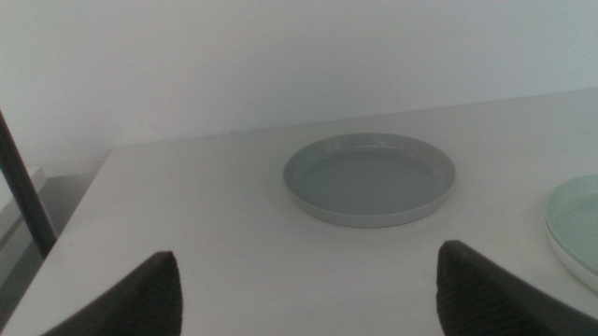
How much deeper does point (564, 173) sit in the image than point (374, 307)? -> The depth of point (564, 173) exceeds that of point (374, 307) by 14.3 cm.
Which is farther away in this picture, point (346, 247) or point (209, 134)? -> Of point (346, 247) and point (209, 134), the more distant from the viewpoint is point (209, 134).
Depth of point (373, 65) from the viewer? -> As far as I can tell, point (373, 65) is 62.2 cm from the camera.
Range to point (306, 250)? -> Point (306, 250) has a depth from the camera of 39.5 cm.
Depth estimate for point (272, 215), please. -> Relative to the camera, point (272, 215) sits at a depth of 45.0 cm.
